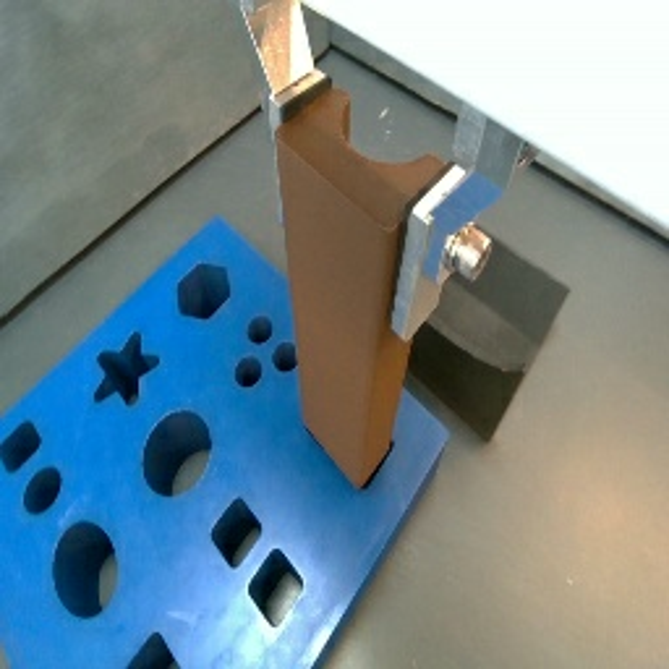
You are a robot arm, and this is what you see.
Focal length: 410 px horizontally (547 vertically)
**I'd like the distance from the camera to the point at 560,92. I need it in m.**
Somewhere near 0.066 m.

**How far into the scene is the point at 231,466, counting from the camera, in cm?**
I'd say 24.7 cm.

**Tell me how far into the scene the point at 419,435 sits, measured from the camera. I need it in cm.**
About 24.9 cm from the camera.

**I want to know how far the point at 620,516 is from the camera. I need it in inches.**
Approximately 10.7 in.

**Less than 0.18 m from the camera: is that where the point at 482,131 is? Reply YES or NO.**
YES

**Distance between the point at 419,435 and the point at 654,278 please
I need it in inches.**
Close to 10.5 in.

